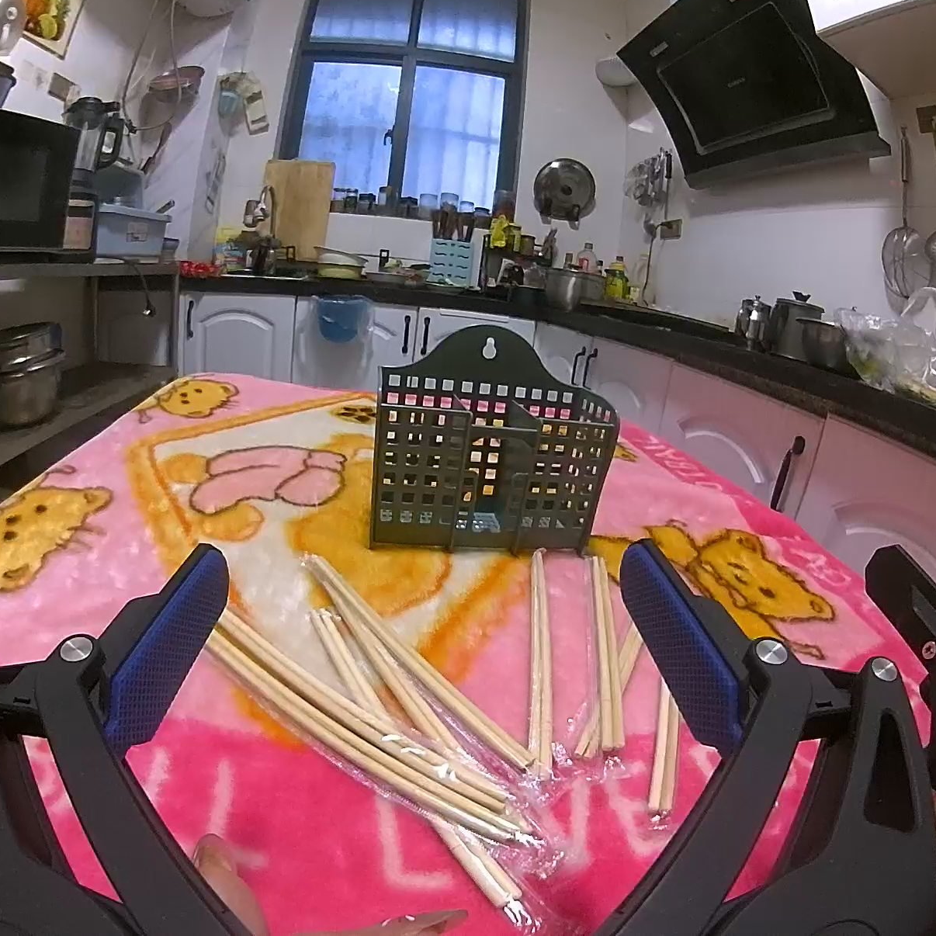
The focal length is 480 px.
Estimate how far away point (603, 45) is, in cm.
177.6
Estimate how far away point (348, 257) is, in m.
1.768
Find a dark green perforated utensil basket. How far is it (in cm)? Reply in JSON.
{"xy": [492, 401], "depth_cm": 38.7}
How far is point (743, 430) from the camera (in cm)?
59.6
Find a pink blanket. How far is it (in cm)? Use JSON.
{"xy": [259, 468], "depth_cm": 44.4}
